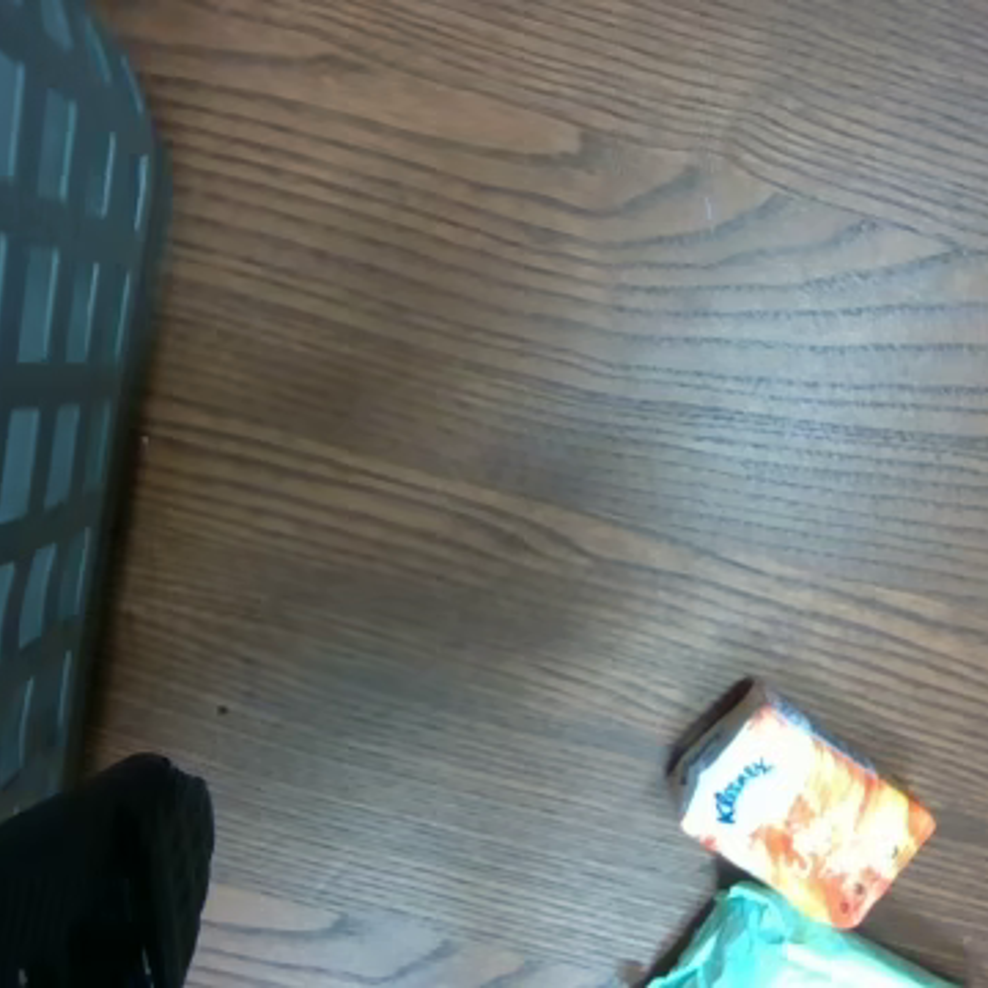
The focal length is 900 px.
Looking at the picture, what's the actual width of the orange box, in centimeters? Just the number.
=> 5.1
